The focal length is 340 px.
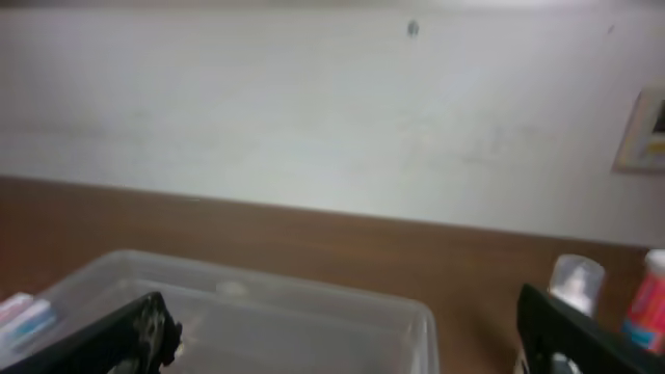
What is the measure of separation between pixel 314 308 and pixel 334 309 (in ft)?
0.061

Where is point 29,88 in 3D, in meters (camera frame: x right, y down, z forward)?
(-0.665, -0.216, 0.741)

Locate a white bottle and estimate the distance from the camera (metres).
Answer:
[570, 286], 0.265 metres

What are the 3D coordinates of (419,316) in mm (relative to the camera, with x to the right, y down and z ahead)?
(72, 105, 272)

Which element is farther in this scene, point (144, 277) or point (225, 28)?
point (225, 28)

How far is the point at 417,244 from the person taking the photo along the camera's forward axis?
0.562m

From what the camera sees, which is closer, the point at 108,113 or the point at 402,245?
the point at 402,245

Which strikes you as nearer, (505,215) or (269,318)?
(269,318)

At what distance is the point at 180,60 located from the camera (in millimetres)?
638

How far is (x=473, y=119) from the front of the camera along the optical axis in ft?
1.834

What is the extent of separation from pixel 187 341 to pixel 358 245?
0.288m

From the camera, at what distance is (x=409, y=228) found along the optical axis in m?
0.617

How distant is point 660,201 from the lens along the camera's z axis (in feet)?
1.768

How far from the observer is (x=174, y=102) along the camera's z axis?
0.672 meters

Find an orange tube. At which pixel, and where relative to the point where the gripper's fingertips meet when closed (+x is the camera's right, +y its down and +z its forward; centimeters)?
(643, 305), offset (28.0, 7.2, 20.3)

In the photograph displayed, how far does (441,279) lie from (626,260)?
1.049 ft

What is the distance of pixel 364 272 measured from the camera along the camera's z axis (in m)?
0.487

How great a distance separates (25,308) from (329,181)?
0.465 meters

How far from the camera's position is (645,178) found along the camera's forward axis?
53.2 centimetres
